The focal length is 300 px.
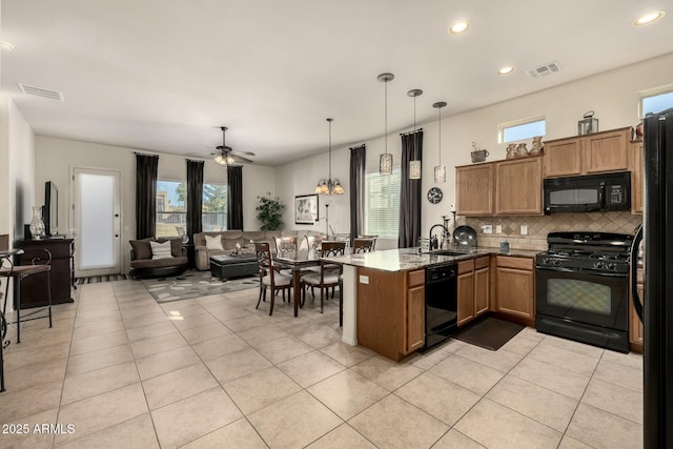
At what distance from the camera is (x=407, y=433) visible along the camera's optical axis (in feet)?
6.13

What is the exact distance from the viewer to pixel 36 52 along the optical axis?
3.11 m

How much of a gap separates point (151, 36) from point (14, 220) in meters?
3.85

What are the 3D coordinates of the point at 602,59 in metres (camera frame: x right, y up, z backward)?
(2.91, 1.81, -3.25)

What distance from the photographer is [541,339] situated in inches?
130

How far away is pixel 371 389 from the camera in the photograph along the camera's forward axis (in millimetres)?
2342

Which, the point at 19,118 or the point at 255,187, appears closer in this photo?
the point at 19,118

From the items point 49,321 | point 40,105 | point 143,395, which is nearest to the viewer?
point 143,395

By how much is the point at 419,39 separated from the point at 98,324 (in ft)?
16.5

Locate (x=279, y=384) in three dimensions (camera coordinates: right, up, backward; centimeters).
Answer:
(-47, -131, -242)

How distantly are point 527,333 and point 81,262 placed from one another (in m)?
8.80

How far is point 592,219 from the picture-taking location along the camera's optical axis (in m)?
3.62

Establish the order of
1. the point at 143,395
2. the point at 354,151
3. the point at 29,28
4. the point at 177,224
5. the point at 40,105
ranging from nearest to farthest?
the point at 143,395 < the point at 29,28 < the point at 40,105 < the point at 354,151 < the point at 177,224

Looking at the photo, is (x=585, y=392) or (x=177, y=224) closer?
(x=585, y=392)

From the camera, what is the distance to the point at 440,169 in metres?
4.00

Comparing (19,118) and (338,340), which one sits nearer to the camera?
(338,340)

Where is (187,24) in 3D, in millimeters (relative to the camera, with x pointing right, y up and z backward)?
(-1347, 1809, -2684)

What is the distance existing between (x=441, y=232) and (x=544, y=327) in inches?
81.0

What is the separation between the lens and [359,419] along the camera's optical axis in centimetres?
200

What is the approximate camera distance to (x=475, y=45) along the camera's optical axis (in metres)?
2.99

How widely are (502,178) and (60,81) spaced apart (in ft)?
19.4

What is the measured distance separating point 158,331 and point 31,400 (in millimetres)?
1353

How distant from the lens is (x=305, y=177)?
8.59 metres
